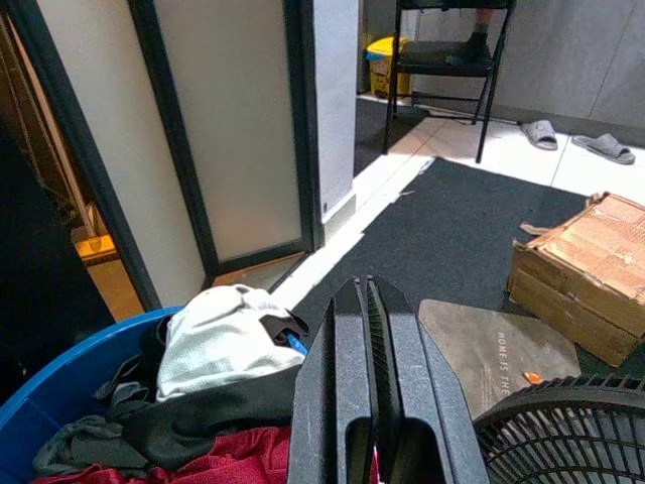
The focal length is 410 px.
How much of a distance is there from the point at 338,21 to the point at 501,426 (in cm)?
96.6

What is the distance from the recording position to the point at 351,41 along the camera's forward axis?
108.3 centimetres

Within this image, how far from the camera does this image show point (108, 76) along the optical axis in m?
0.71

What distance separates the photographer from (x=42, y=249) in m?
0.38

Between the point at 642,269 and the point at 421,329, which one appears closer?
the point at 421,329

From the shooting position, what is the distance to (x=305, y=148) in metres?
1.09

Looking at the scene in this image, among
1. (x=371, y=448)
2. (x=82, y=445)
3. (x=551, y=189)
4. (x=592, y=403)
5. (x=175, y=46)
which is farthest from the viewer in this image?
(x=551, y=189)

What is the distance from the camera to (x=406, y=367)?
7.5cm

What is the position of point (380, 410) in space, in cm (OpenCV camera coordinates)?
(1.0, 3.0, 7.2)

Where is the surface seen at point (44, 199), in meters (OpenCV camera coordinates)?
(-0.249, -0.036, 0.366)

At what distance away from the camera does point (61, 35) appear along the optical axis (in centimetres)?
57.8

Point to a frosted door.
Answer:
[233, 132]

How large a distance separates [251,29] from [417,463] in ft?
3.17

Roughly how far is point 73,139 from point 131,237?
0.686 feet

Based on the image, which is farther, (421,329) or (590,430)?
(590,430)

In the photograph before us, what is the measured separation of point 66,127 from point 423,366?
70.4cm

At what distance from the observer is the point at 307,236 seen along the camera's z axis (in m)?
1.26

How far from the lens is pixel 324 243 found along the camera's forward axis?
1309mm
